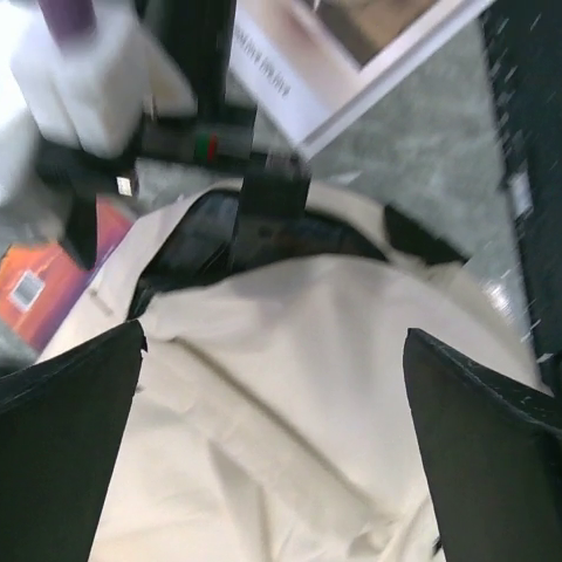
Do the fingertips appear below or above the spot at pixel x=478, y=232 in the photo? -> Below
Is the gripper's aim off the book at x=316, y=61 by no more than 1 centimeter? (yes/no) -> No
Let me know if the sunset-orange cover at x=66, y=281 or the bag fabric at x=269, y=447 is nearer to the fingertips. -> The bag fabric
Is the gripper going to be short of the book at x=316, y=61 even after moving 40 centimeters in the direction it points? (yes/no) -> No
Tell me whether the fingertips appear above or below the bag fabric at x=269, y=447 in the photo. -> Above
